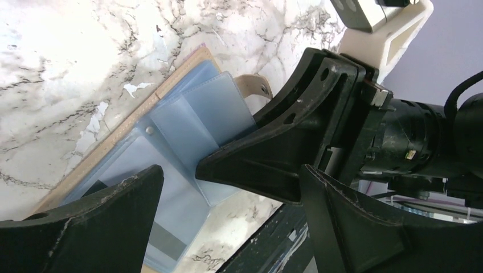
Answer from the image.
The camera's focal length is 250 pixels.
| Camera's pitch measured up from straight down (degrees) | 48 |
